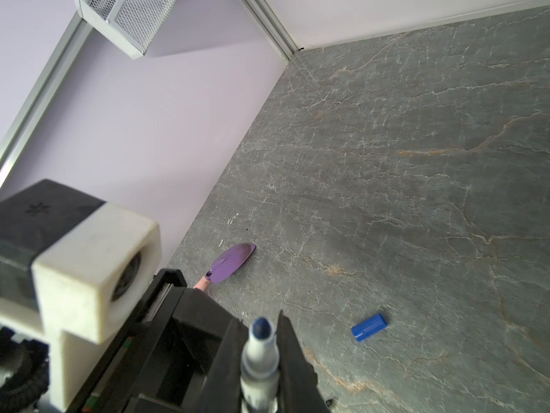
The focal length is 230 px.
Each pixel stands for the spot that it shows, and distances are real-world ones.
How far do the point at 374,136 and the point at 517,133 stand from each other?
144 mm

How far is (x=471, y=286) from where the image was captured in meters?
0.224

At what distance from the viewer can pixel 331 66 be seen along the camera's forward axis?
48.3cm

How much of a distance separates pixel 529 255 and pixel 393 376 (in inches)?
5.97

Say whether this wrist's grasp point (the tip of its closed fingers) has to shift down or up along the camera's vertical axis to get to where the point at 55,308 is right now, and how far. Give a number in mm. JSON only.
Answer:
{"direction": "up", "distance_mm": 21}

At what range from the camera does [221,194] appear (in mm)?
578

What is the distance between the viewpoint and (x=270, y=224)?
42.2 centimetres

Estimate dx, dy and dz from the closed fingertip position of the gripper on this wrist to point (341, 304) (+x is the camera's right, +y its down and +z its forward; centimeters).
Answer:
(8.7, 6.3, 19.4)

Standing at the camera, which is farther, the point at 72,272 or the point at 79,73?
the point at 79,73

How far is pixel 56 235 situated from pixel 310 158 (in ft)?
1.272

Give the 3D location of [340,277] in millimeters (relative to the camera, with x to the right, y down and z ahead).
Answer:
(81, 83, 304)

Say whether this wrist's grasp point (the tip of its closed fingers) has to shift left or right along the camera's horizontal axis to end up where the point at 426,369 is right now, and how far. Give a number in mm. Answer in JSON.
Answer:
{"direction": "right", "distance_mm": 142}

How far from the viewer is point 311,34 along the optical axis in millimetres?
559

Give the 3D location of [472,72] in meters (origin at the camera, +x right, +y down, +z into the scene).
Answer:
(0.237, -0.152, 0.295)

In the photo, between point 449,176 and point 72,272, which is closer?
point 72,272

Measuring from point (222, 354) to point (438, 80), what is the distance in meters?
0.393

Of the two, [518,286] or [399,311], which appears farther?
[399,311]

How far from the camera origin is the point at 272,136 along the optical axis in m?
0.528

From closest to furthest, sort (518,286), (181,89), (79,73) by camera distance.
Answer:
1. (518,286)
2. (79,73)
3. (181,89)

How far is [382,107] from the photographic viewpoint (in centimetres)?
36.0

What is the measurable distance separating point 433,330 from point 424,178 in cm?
15.1

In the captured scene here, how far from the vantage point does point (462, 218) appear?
247 mm

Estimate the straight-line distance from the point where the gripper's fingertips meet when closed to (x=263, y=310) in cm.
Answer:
28.3

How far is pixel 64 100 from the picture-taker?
42.4cm

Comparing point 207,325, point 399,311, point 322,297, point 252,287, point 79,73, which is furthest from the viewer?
point 79,73

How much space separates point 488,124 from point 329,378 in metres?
0.311

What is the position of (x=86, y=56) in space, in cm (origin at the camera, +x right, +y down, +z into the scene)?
(-37.3, -27.5, 42.0)
